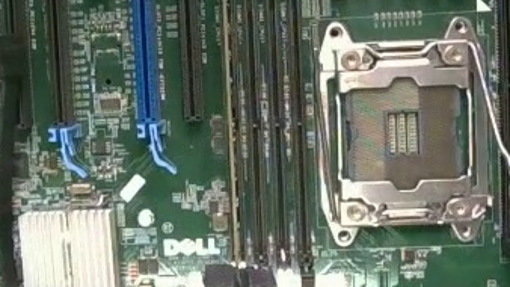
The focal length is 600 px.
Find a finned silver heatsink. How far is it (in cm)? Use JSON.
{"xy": [67, 253], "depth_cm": 28.2}
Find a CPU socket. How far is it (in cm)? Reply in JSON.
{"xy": [402, 127], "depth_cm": 27.3}
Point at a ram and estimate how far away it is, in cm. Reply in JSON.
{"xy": [231, 118], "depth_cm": 27.7}
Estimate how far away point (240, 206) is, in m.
0.279
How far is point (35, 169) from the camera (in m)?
0.288
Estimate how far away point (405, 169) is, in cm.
27.3
